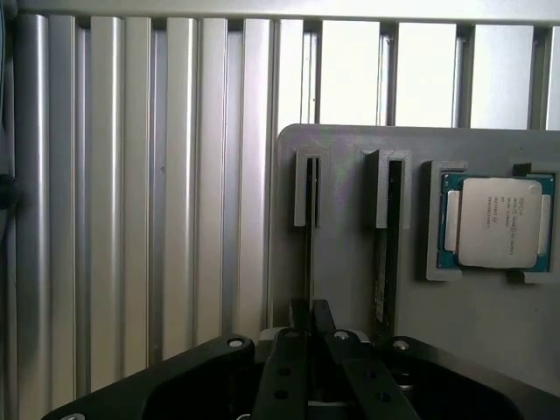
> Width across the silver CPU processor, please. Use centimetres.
4.8
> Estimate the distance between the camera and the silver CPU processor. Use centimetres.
15.9
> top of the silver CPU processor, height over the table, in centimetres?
2.3
